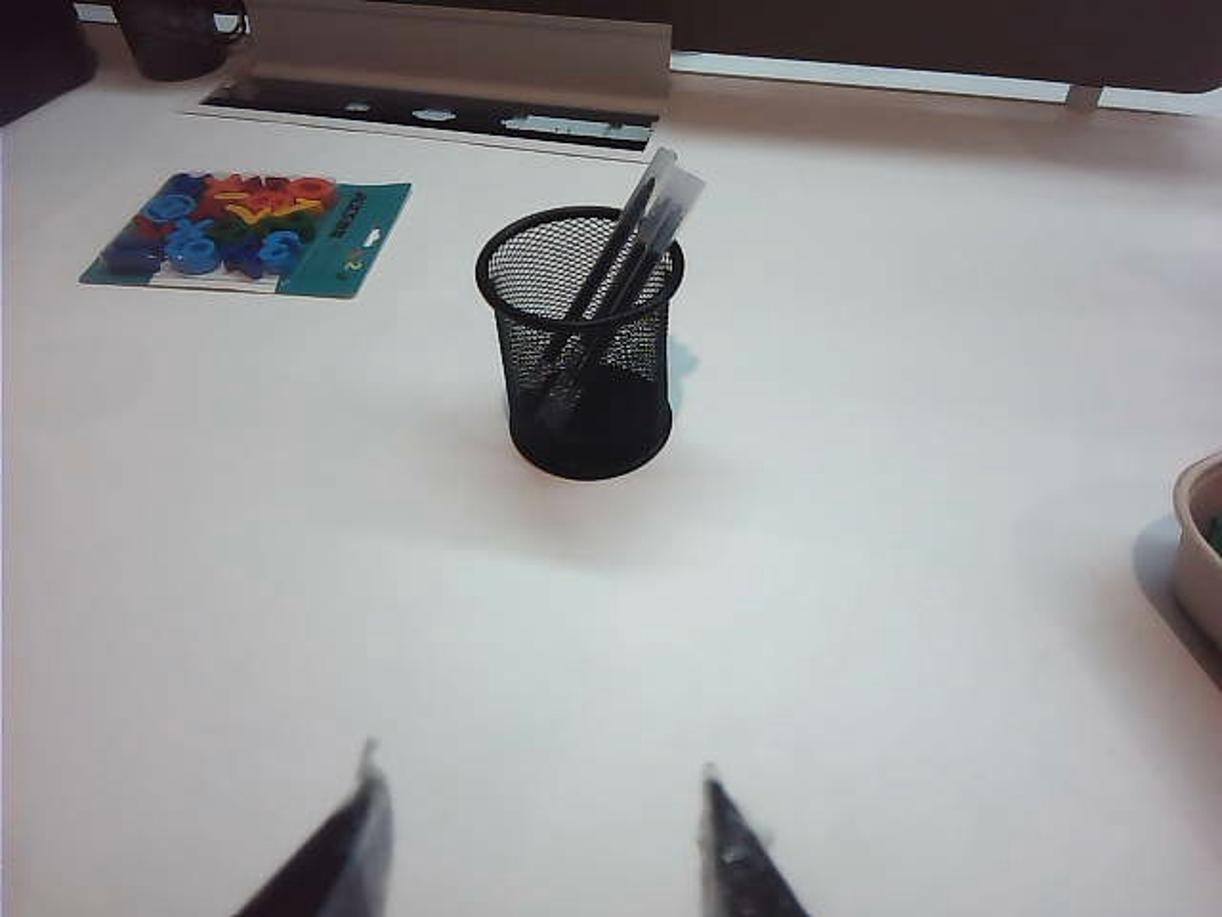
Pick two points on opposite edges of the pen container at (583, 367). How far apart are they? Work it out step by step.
Physical span ≈ 12.8 cm
Opposite edges: (579, 207), (579, 478)
Span in the image = 478 - 207 = 271 px
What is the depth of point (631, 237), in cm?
39.4
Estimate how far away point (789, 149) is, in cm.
64.4
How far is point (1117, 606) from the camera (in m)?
0.367
